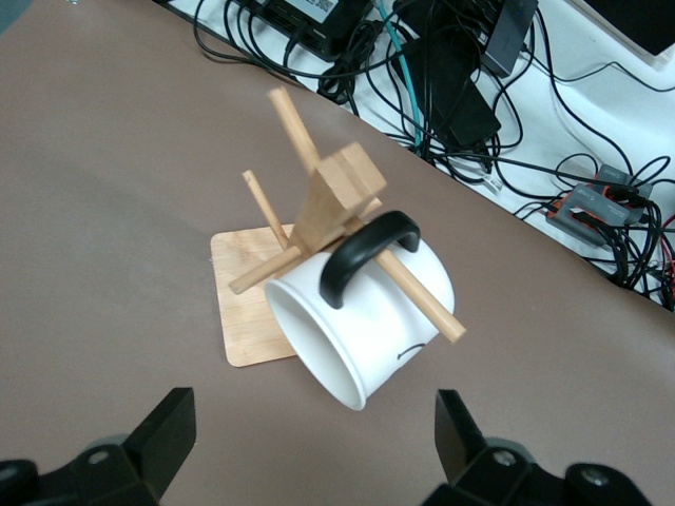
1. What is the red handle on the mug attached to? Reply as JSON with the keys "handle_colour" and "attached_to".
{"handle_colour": "black, not red", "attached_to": "the white mug"}
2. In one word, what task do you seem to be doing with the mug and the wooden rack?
Hanging
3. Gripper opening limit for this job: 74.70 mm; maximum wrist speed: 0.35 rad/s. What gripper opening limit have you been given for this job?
The gripper opening limit is 74.70 mm.
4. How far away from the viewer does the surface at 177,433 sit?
13.7 cm
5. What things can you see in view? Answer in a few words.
Mug, wooden rack, cables, black electronics, gripper fingers
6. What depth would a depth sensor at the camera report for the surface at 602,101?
70.9 cm
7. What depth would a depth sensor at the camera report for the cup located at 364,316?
21.9 cm
